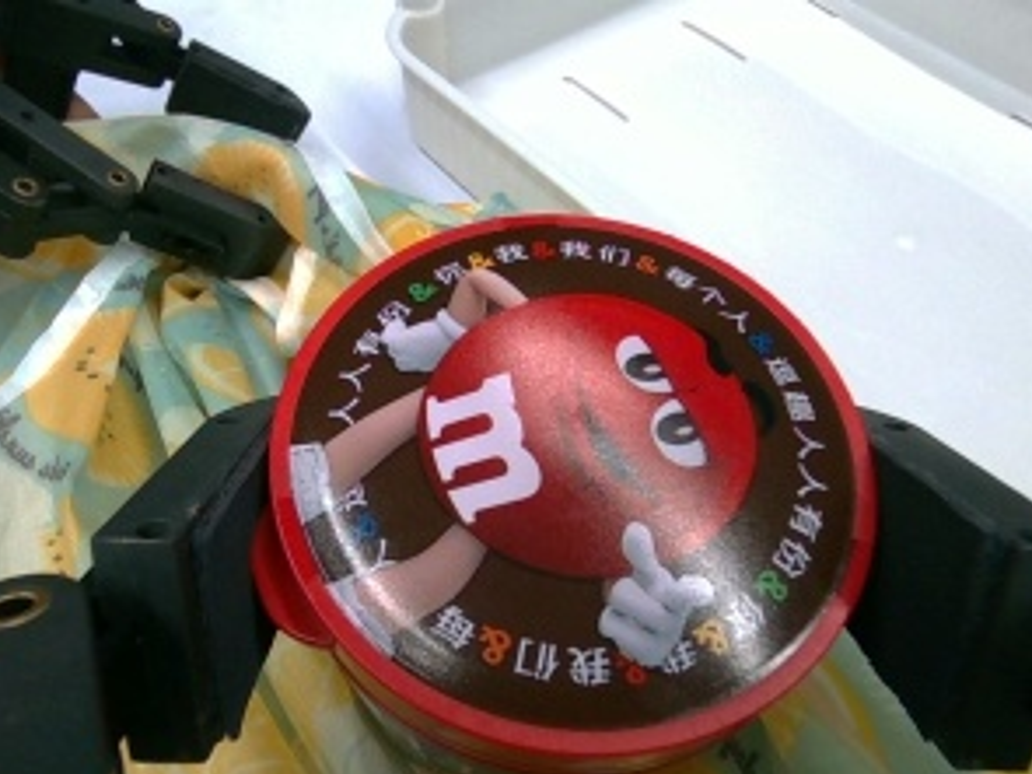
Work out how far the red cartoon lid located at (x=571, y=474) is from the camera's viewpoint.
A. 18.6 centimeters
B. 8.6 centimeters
B. 8.6 centimeters
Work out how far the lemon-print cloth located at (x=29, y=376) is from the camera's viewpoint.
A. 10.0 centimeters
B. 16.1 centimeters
B. 16.1 centimeters
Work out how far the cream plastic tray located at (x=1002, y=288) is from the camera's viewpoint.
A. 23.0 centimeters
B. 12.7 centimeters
A. 23.0 centimeters
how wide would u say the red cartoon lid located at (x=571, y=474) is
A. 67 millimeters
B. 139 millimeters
A. 67 millimeters
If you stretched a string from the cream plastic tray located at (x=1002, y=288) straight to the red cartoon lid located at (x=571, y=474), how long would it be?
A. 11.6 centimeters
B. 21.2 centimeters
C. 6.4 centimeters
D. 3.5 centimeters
B. 21.2 centimeters
